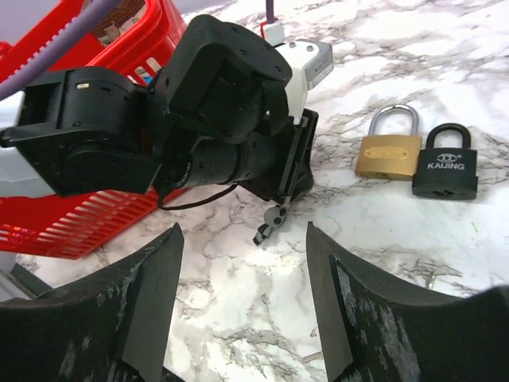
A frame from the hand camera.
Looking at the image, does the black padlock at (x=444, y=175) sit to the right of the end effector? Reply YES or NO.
YES.
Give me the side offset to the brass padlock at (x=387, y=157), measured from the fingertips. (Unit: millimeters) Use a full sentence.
The arm's lateral step to align the jaws with the brass padlock at (x=387, y=157) is 156 mm right.
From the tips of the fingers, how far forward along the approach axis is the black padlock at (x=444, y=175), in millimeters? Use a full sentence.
The fingertips would draw even with the black padlock at (x=444, y=175) after a forward move of 127 mm.
